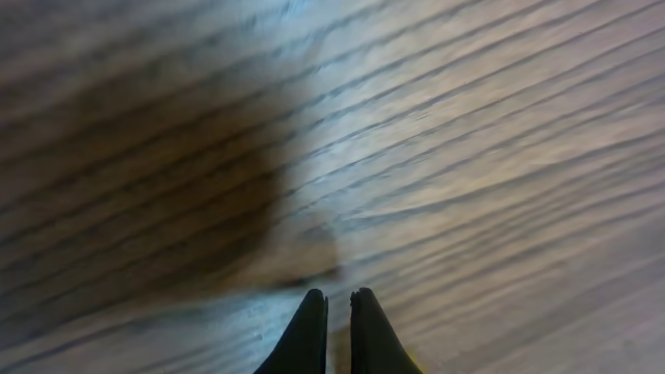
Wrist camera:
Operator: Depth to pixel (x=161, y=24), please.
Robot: Around 7.7 cm
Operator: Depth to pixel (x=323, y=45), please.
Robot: Around 8.7 cm
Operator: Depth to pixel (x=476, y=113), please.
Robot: Around 10.5 cm
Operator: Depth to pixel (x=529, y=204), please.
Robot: Around 12.0 cm
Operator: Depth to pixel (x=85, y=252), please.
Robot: Around 8.4 cm
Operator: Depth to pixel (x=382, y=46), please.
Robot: Around 9.2 cm
